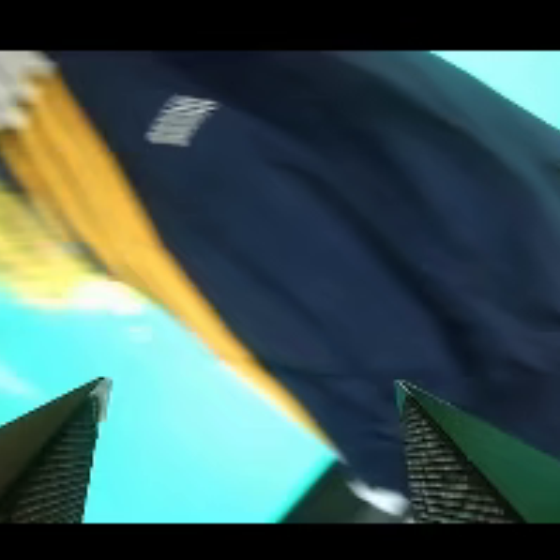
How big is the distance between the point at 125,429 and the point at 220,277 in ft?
0.496

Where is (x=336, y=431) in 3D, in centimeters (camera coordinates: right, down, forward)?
(3.9, 10.4, 43.8)

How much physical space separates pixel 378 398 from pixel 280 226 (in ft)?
0.430

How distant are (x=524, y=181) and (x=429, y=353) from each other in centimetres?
12.2

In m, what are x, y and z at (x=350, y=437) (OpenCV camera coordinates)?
(0.048, 0.107, 0.436)

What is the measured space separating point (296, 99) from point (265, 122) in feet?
0.080

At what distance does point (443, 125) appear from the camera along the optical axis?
16.26 inches

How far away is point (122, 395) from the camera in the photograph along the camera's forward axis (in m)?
0.487

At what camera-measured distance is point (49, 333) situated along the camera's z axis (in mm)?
498

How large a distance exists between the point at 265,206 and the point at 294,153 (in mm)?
39

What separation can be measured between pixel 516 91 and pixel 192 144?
21.1 cm

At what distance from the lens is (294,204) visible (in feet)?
1.389

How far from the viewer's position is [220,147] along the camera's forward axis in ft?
1.382

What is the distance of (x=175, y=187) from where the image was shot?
42.5cm

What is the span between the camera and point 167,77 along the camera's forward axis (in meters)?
0.427

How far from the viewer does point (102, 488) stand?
487mm

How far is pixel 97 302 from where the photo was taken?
0.489 m

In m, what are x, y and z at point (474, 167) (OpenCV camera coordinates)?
(0.122, -0.071, 0.420)
